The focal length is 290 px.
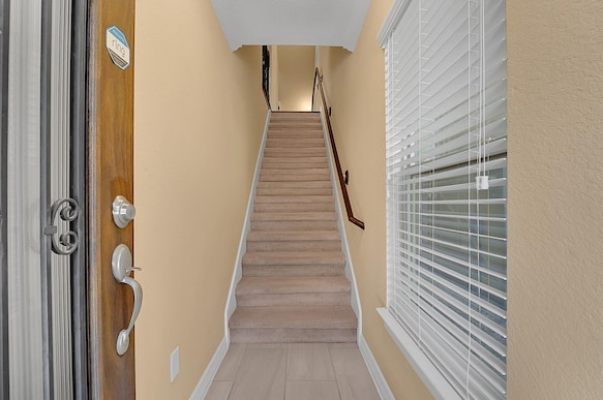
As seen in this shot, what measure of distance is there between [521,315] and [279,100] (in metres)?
8.48

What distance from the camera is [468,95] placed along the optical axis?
0.90 metres

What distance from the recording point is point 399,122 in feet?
4.69

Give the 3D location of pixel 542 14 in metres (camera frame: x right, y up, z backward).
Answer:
(0.51, 0.39, -0.62)

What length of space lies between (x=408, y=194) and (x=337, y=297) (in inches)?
54.6

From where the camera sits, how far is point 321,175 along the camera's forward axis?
12.7 ft

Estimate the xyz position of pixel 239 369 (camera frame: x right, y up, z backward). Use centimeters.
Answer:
(-41, -112, -187)

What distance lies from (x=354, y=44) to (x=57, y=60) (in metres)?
2.27

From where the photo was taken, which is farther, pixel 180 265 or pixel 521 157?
pixel 180 265

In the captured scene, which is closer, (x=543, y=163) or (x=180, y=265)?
(x=543, y=163)

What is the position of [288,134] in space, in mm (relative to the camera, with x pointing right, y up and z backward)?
(-230, 1098, -4834)

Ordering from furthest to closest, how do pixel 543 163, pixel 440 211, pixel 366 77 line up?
pixel 366 77 → pixel 440 211 → pixel 543 163

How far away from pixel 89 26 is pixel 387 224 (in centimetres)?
145

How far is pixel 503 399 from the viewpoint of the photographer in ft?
2.48

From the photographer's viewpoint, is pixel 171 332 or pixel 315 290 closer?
pixel 171 332

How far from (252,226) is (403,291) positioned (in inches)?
83.8

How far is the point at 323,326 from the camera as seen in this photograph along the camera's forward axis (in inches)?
85.7

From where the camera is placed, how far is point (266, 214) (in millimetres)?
3326

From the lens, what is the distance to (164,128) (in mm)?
1232

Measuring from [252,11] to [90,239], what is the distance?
6.91ft

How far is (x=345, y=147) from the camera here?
2895 mm

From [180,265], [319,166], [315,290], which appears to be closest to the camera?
[180,265]

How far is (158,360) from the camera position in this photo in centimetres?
116
